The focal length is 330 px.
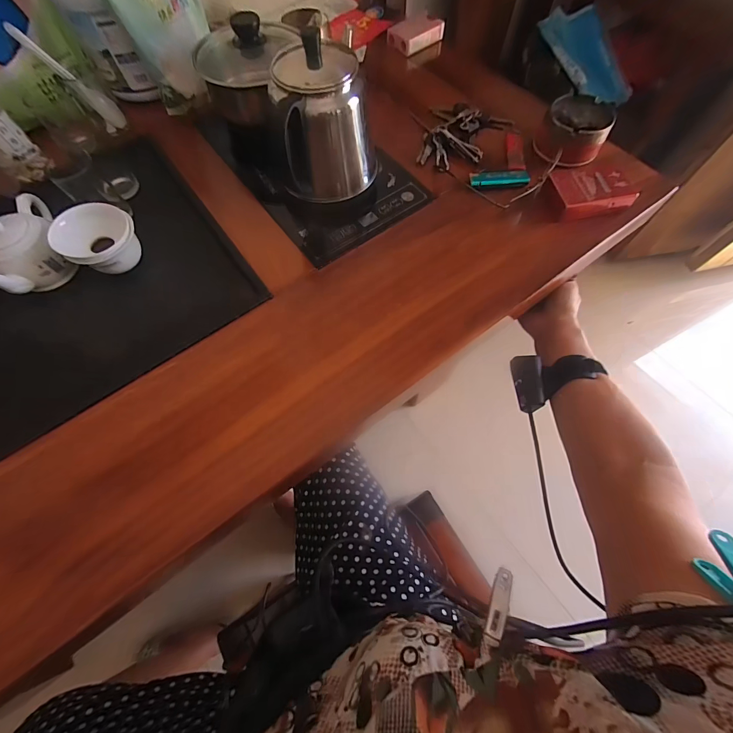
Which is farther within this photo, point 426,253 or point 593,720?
point 426,253

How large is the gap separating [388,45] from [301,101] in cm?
37.5

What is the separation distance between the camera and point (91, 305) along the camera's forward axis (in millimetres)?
408

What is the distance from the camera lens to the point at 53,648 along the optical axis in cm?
25.3

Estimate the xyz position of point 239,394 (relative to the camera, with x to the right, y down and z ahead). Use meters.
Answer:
(-0.126, 0.028, 0.333)

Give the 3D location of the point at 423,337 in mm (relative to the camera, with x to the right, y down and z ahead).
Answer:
(63, -31, 364)

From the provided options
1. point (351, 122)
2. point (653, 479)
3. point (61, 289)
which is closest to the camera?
point (653, 479)

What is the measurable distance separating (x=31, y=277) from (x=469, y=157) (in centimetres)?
56.1

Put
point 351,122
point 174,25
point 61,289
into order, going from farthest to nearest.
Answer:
point 174,25 → point 61,289 → point 351,122

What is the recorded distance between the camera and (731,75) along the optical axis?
0.640 metres

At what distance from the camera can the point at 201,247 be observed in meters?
0.433

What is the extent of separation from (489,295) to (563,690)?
1.065 ft

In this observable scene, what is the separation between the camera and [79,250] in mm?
380

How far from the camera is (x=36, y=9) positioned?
0.461m

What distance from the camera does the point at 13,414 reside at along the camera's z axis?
0.388 meters

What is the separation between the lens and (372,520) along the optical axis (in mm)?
484

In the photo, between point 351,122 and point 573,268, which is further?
point 573,268

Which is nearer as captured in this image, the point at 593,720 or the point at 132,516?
the point at 593,720

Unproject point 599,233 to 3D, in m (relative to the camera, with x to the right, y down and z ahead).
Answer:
(0.281, -0.160, 0.403)

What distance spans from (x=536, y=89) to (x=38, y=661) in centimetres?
121.4

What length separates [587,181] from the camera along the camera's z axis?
40.2 cm

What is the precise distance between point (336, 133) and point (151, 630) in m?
0.996

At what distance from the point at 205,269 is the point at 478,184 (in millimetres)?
366
